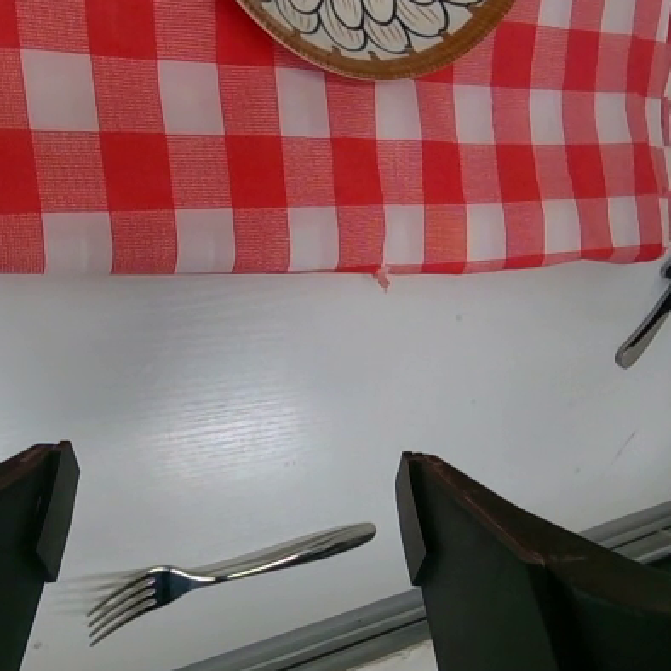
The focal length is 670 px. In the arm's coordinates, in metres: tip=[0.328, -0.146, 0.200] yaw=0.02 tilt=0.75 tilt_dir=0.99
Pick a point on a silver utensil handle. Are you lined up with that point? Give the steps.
Silver utensil handle: pixel (329, 544)
Where the gripper would land if it went straight down: (59, 324)
Error right in the picture ~ 0.156 m
Error up in the picture ~ -0.154 m
Picture right, in the arm's axes = (cos(yaw), sin(yaw)) = (cos(0.02), sin(0.02)) = (1.000, 0.020)
Picture up, in the arm's axes = (-sin(yaw), cos(yaw)) = (-0.020, 1.000)
Move = error right * picture right + error up * picture up = 0.156 * (1.000, 0.020) + (-0.154) * (-0.020, 1.000) = (0.159, -0.151) m
Goal = tip + move = (0.328, -0.146) + (0.159, -0.151) = (0.487, -0.297) m
Distance to move = sqrt(0.159**2 + (-0.151)**2) = 0.219 m
Lined up (within 0.02 m)? 0.219 >= 0.02, so no
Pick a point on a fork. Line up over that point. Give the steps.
Fork: pixel (150, 588)
Where the gripper would land if it went straight down: (59, 324)
Error right in the picture ~ 0.039 m
Error up in the picture ~ -0.154 m
Picture right, in the arm's axes = (cos(yaw), sin(yaw)) = (cos(0.02), sin(0.02)) = (1.000, 0.020)
Picture up, in the arm's axes = (-sin(yaw), cos(yaw)) = (-0.020, 1.000)
Move = error right * picture right + error up * picture up = 0.039 * (1.000, 0.020) + (-0.154) * (-0.020, 1.000) = (0.042, -0.153) m
Goal = tip + move = (0.328, -0.146) + (0.042, -0.153) = (0.370, -0.299) m
Distance to move = sqrt(0.042**2 + (-0.153)**2) = 0.159 m
Lined up before moving (within 0.02 m)? 0.159 >= 0.02, so no
